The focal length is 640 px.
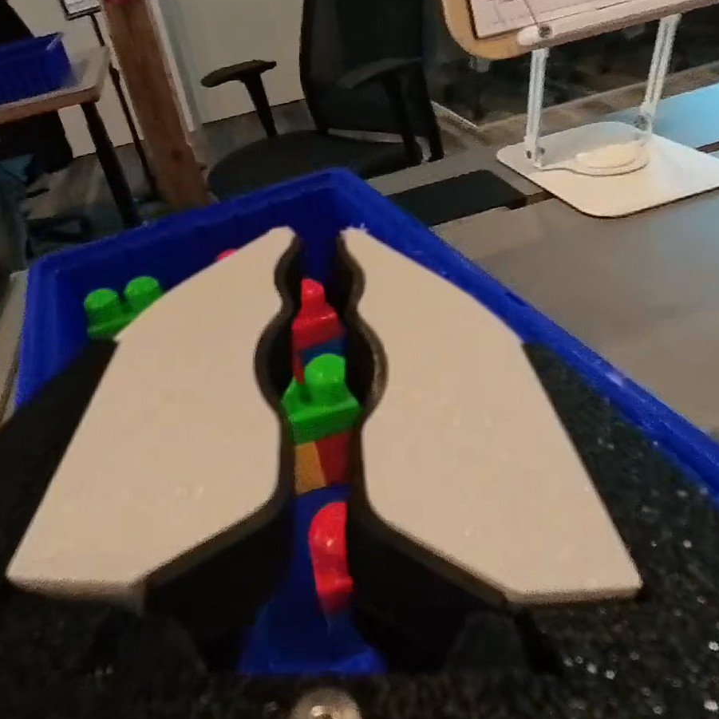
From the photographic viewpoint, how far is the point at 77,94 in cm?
154.8

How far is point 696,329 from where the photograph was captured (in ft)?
1.540

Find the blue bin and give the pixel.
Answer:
(631,395)

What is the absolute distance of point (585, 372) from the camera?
308mm

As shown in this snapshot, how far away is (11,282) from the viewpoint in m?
0.691

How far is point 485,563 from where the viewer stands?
70 mm

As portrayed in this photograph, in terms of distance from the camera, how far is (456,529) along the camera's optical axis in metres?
0.073

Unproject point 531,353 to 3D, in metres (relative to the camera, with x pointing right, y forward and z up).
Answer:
(0.025, 0.098, 0.002)

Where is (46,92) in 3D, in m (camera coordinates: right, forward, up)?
(-0.846, 1.603, 0.726)

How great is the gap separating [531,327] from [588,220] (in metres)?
0.325

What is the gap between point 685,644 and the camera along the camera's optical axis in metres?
0.065

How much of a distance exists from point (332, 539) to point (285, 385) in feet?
0.609

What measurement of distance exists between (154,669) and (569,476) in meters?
0.049

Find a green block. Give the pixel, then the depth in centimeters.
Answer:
[320,404], 36.5 centimeters

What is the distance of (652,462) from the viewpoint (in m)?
0.082
